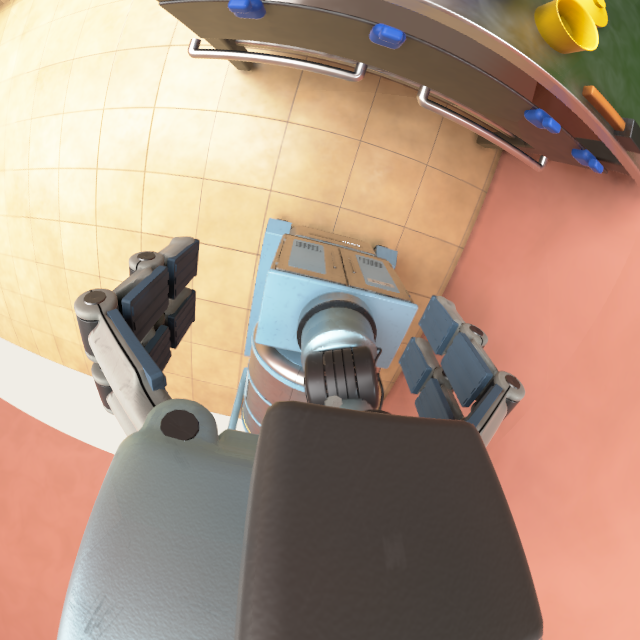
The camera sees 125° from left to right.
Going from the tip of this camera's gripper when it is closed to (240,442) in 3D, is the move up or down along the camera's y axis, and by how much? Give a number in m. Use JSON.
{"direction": "down", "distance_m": 0.031}

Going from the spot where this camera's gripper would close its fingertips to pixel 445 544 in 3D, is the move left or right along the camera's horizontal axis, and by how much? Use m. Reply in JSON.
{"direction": "right", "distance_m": 0.017}

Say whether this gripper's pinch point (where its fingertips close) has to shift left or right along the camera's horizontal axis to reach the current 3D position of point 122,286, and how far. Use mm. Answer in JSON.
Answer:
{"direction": "left", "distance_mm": 61}

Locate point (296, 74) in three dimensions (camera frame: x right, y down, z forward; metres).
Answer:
(-0.092, -0.957, 0.855)

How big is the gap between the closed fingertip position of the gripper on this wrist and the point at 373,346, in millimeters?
487

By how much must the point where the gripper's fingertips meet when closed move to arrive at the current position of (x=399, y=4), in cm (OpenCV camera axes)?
(11.5, -43.1, 7.3)

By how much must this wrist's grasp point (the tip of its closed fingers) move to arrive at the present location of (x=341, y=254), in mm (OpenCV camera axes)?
(74, -204, 774)

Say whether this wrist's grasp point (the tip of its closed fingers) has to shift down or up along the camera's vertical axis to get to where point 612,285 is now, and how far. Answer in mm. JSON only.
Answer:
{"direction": "up", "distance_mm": 83}

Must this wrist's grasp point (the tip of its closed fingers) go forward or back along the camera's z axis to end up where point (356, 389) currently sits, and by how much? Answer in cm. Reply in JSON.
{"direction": "forward", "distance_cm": 36.8}

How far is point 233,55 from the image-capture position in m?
0.399

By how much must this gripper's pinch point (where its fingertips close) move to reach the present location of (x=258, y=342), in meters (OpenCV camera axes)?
(-0.164, 0.069, 0.639)

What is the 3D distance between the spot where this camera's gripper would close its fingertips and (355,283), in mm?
611

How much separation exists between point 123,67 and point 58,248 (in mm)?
1058

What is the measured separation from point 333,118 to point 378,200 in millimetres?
396

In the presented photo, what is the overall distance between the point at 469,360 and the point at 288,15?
61.1 centimetres

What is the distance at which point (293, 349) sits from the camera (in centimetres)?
80.3

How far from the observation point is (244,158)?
3.422ft

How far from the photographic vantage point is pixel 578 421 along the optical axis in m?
0.520

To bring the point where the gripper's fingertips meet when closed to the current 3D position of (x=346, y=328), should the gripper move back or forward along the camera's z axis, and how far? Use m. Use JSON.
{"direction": "forward", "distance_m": 0.452}

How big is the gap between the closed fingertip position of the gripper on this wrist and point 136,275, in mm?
86
